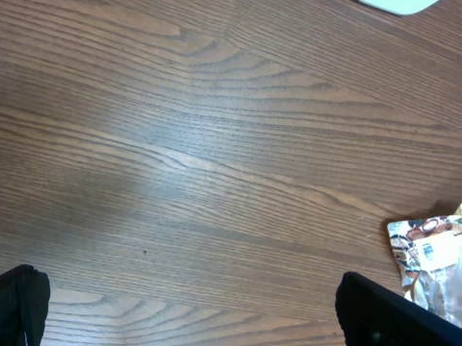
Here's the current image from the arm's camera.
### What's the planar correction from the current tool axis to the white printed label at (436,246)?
right: 30.1 centimeters and down: 17.3 centimeters

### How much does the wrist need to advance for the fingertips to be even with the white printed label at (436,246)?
23.0 centimeters

